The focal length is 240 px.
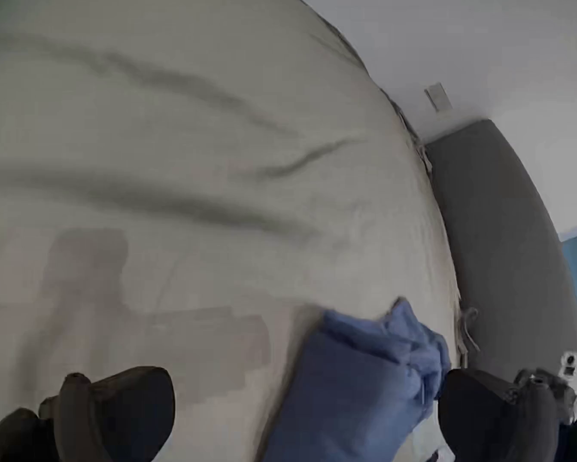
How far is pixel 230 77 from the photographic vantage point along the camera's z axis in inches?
8.80

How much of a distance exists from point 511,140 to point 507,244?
0.70 metres

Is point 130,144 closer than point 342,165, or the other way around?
point 130,144

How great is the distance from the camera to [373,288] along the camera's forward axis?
0.955 feet

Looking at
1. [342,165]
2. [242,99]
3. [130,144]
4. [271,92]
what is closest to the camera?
[130,144]

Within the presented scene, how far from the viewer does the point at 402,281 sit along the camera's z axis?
0.38 meters

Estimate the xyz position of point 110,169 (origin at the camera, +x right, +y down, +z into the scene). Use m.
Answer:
(-0.104, -0.038, 0.117)

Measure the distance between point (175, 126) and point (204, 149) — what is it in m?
0.03

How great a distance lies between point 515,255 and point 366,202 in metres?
0.85

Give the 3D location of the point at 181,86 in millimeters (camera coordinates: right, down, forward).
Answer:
(-92, -123, 174)

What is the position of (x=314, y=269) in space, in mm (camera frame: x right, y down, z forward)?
(24, 35, 220)

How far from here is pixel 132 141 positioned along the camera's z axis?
0.13 metres

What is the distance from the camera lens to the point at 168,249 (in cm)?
13.4

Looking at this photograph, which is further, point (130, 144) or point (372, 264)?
point (372, 264)

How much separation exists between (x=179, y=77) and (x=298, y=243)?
184 mm

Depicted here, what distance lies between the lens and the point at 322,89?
0.41 meters

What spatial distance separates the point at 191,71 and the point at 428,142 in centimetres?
153.2

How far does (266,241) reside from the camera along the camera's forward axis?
18.9cm

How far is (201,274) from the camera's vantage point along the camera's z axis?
0.15 metres

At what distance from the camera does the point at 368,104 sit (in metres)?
0.65

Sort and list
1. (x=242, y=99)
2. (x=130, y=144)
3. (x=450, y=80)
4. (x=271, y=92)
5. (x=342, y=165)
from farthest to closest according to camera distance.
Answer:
(x=450, y=80)
(x=342, y=165)
(x=271, y=92)
(x=242, y=99)
(x=130, y=144)

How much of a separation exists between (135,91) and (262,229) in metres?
0.15

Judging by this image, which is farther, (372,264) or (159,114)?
(372,264)
